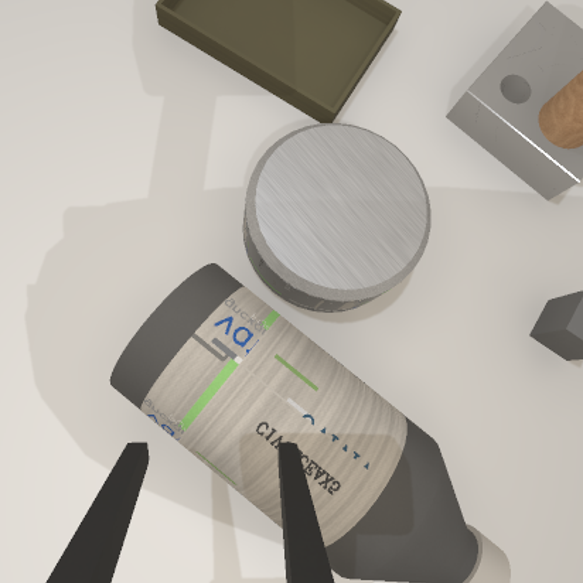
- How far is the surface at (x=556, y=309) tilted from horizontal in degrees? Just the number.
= 90
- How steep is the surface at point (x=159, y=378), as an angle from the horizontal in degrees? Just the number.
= 31
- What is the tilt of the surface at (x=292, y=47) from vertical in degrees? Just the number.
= 90
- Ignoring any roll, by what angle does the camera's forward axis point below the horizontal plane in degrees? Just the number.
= 73
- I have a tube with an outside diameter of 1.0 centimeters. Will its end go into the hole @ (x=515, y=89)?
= yep
